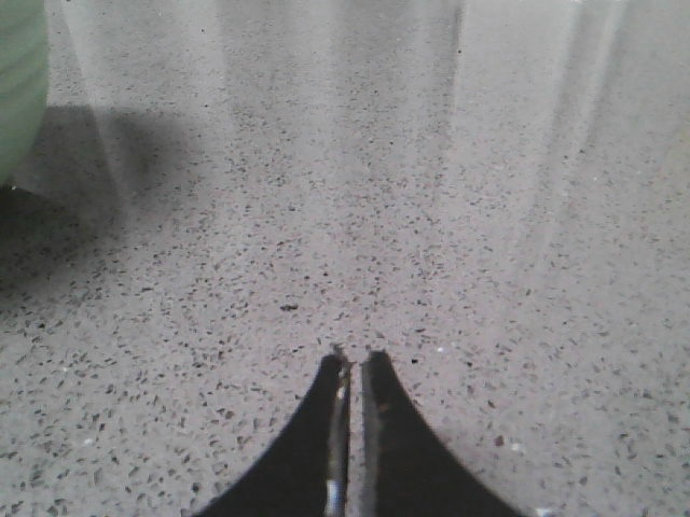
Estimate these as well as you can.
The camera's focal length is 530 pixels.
the green bowl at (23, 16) gripper-relative location (cm):
left: 11.4 / up: 8.1 / forward: 10.6
